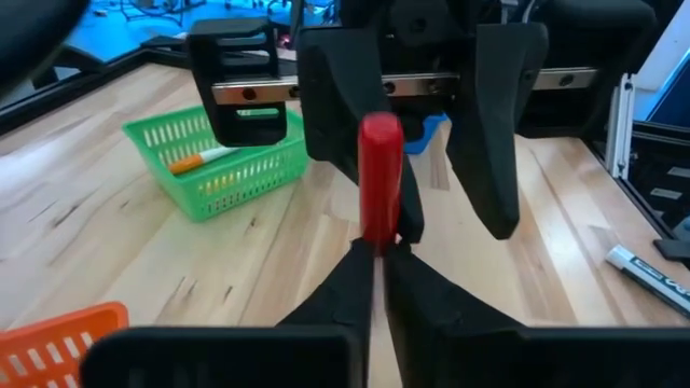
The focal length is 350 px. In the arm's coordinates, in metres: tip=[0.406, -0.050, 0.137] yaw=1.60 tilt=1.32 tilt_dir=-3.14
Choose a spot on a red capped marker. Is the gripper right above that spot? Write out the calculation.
Red capped marker: pixel (380, 178)
Spot straight below the gripper: (379, 258)
Error right in the picture ~ -0.005 m
Error up in the picture ~ -0.008 m, after correcting for the viewing angle (in raw pixels, the point is above the landing spot)
Picture right, in the arm's axes = (cos(yaw), sin(yaw)) = (cos(1.60), sin(1.60)) = (-0.029, 1.000)
Picture up, in the arm's axes = (-sin(yaw), cos(yaw)) = (-1.000, -0.029)
Move = error right * picture right + error up * picture up = -0.005 * (-0.029, 1.000) + (-0.008) * (-1.000, -0.029) = (0.008, -0.005) m
New position = tip + move = (0.406, -0.050) + (0.008, -0.005) = (0.414, -0.055) m
Length of the move = sqrt(0.008**2 + (-0.005)**2) = 0.009 m
Lined up (within 0.02 m)? 0.009 < 0.02, so yes
